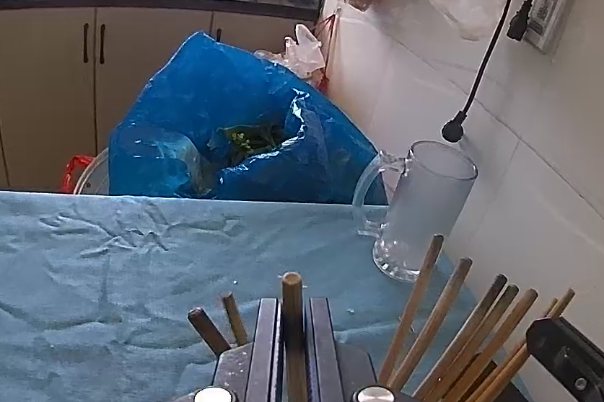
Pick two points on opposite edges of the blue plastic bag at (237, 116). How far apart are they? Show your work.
Physical span ≈ 39.2 cm
Endpoints: (128, 112), (351, 122)
Apparent span = √((351 - 128)² + (122 - 112)²) = 223 px
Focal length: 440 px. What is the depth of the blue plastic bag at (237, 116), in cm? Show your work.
Distance from the camera = focal length · physical span / apparent span = 440 · 39.2 / 223 = 77.3 cm
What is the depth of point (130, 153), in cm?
67.9
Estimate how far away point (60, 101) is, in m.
1.32
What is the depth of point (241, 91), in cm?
77.8
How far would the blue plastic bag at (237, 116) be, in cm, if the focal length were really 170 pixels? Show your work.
Distance from the camera = focal length · physical span / apparent span = 170 · 39.2 / 223 = 29.9 cm
